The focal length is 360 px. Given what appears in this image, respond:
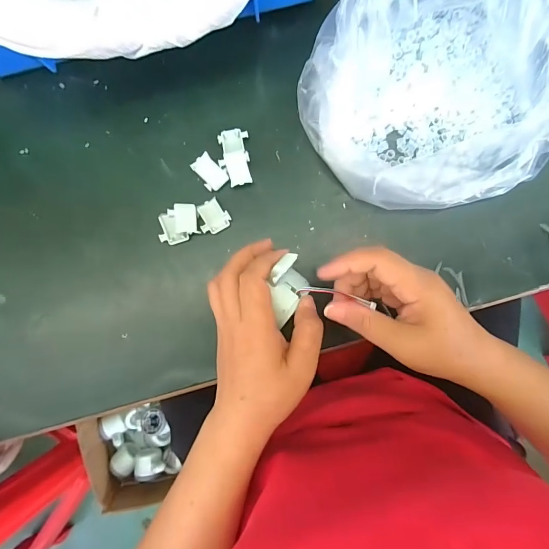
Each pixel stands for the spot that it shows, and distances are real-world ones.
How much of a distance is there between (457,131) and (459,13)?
120 mm

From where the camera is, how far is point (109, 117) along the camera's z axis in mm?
368

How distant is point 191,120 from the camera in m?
0.362

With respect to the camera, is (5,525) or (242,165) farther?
(5,525)

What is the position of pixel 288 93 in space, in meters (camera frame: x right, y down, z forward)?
(0.015, -0.187, 0.363)

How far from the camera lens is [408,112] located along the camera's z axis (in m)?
0.347

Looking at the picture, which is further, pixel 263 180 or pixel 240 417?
pixel 263 180

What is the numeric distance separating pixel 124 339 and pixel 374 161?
0.964 ft

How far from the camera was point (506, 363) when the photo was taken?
268 mm

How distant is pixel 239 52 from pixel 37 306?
1.064 feet

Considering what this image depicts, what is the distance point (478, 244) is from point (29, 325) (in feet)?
1.456

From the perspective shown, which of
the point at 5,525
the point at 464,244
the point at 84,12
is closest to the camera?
the point at 84,12

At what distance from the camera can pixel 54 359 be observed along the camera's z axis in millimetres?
360

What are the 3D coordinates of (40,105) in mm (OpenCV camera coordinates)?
(-238, -172, 370)

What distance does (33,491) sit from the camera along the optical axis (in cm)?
81.3

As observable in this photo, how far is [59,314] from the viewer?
0.367 metres

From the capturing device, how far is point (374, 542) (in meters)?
0.198

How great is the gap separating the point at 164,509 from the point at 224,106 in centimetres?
36.2

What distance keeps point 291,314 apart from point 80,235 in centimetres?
23.1

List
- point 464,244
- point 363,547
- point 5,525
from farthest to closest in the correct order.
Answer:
point 5,525 > point 464,244 > point 363,547

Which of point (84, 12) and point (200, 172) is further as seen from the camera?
point (200, 172)

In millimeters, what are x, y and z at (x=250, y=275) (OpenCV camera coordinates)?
(-18, 0, 280)

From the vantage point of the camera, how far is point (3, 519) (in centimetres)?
76.3
